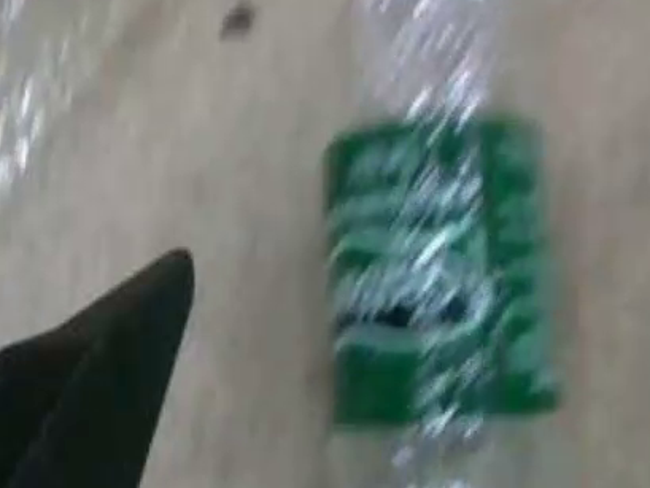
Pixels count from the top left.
Relative to the camera, is the point at (555, 414) farther off than the point at (27, 399)? Yes or no?

Yes.

Is the point at (320, 328) at less than 58 cm from the camera? Yes or no?

Yes.

From the camera, how far is the point at (255, 393)? No need to be exact. Reply in plain English.

Approximately 24 cm.

The point at (21, 317) and the point at (595, 450): which of them is farther from the lens? Reply in plain English.

Farther: the point at (21, 317)

how far away is the point at (595, 450) from the point at (255, 393)
No need to be exact. Reply in plain English.

Close to 10 cm.

What depth does the camera see the point at (622, 256) at? No need to be exact. Reply in plain English.

That's 22 cm.

